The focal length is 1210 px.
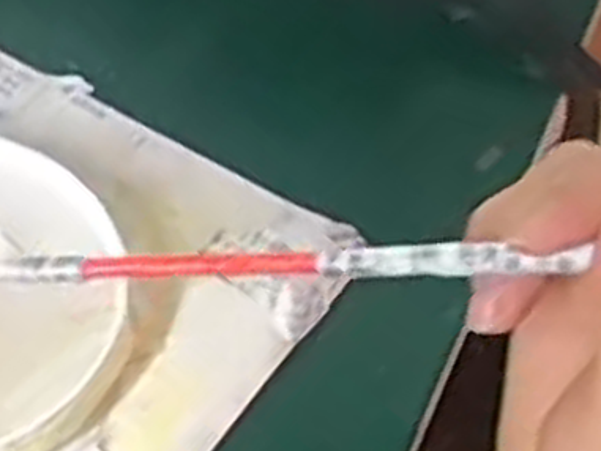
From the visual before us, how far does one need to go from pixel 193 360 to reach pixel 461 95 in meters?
0.174

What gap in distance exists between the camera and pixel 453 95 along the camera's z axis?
18.78 inches

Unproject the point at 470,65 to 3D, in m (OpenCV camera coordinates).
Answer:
(0.062, -0.059, 0.466)

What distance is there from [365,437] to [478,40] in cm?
17.7

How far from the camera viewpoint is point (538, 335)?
0.329 meters

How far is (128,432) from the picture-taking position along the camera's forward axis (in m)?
0.337

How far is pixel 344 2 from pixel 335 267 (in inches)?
8.57

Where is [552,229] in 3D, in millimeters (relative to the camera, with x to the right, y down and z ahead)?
(54, 1, 272)

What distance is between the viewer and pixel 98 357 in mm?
334

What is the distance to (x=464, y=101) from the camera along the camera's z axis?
1.559 feet

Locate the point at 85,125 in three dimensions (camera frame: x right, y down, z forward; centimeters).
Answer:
(-7.3, -3.4, 41.1)

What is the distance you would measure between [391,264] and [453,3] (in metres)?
0.198

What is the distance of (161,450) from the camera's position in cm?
33.5

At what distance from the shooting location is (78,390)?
32.7cm

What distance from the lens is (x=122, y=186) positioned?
1.300 feet

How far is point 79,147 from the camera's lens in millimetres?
404

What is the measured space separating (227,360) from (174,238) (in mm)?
51

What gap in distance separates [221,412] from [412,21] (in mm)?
192
